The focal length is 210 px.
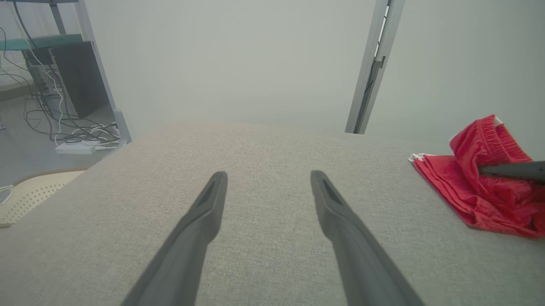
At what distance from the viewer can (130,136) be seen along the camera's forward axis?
943 mm

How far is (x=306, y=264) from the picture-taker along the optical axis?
0.621 feet

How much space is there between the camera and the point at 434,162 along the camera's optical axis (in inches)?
12.09

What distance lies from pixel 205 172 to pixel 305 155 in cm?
16.0

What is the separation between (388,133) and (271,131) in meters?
0.50

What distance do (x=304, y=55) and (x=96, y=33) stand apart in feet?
2.45

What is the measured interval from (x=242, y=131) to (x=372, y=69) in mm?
475

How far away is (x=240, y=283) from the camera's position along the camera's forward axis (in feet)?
0.57

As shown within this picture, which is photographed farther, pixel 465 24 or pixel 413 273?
pixel 465 24

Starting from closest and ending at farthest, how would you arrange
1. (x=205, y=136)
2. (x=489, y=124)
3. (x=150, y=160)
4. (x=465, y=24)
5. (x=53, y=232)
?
1. (x=53, y=232)
2. (x=489, y=124)
3. (x=150, y=160)
4. (x=205, y=136)
5. (x=465, y=24)

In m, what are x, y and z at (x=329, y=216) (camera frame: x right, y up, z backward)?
(0.021, -0.020, -0.078)

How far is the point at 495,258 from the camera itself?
196 millimetres

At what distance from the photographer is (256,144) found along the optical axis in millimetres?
377

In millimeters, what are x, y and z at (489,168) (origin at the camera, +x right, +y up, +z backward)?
(259, -7, -240)

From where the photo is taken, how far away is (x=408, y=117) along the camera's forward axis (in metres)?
0.68

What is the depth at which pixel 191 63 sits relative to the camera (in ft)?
2.35

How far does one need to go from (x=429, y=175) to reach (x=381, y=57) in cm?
46.8

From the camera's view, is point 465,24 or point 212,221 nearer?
point 212,221

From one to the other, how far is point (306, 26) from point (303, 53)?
0.229 ft

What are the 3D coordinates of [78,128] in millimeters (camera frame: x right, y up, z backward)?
(-1168, 210, -1204)

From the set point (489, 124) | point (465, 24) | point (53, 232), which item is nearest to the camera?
point (53, 232)

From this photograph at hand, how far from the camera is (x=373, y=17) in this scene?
558 millimetres

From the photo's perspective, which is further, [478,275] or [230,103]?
[230,103]
